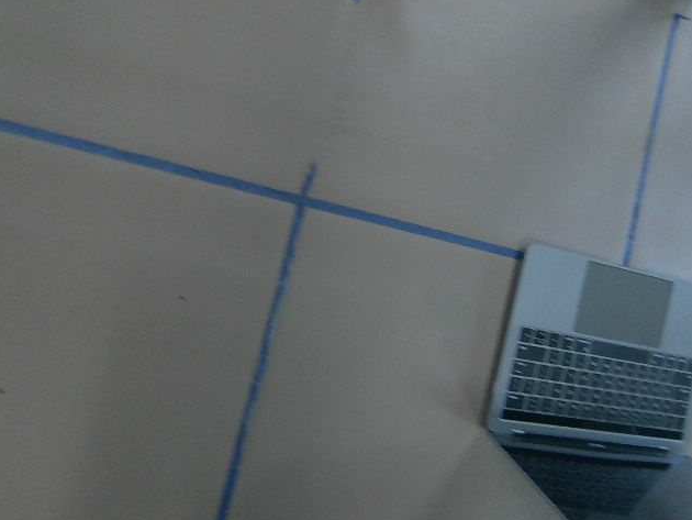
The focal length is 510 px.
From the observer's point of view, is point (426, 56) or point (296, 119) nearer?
point (296, 119)

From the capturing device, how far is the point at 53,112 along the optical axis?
16.73 inches

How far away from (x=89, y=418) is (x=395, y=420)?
0.279 m

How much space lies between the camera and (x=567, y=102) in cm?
56.6

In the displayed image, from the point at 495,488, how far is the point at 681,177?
1.399ft

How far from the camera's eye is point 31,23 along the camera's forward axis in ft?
1.382

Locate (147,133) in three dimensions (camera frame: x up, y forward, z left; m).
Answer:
(0.110, 0.445, 0.172)

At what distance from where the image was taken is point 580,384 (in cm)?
55.2

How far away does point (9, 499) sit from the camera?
1.358ft

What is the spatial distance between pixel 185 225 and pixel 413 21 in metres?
0.304

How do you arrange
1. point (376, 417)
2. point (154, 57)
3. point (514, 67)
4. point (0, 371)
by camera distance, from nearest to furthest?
point (0, 371), point (154, 57), point (376, 417), point (514, 67)

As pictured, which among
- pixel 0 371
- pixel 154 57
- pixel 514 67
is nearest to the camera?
pixel 0 371

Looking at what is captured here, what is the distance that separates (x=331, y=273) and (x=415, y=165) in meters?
0.139

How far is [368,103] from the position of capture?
50.1 cm

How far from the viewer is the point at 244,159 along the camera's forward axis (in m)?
0.468

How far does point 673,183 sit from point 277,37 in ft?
1.600

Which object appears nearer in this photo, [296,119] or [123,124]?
[123,124]

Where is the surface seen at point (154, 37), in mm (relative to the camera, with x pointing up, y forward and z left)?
(194, 448, 167)

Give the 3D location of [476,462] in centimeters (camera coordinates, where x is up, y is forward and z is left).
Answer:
(-21.3, 53.5, -13.7)

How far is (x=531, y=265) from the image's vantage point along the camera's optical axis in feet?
1.805

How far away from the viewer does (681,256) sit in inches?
24.06

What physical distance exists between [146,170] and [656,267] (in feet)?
1.861
